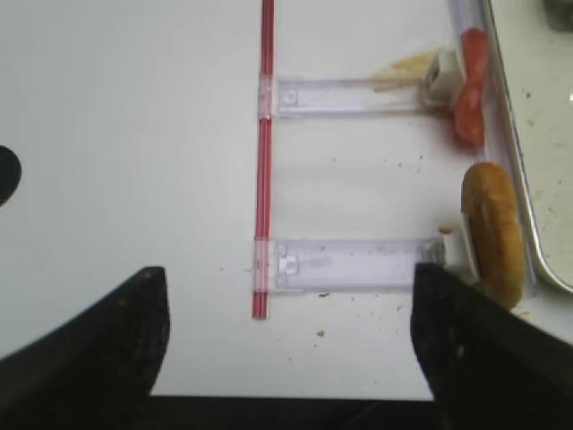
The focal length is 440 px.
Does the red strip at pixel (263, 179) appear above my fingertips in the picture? Yes.
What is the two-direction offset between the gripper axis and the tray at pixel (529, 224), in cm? Right by 17.2 cm; down by 6.4 cm.
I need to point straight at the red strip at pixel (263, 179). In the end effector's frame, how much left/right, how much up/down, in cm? Left by 1.7 cm; down by 4.3 cm.
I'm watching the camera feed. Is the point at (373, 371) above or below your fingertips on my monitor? Below.
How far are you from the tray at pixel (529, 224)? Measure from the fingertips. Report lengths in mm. ~256 mm.
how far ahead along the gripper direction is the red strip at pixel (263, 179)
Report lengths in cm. ~21.8 cm.
